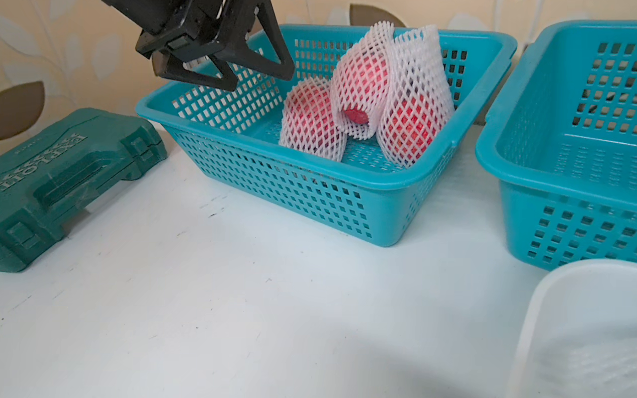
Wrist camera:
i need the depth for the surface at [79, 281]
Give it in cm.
around 35.1 cm

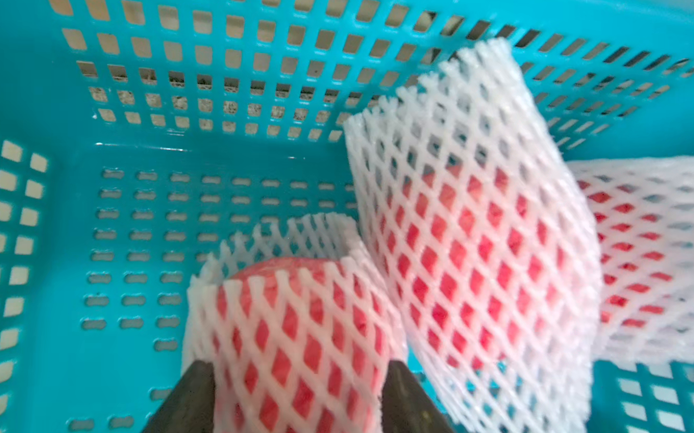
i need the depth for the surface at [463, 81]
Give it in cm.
around 12.5 cm

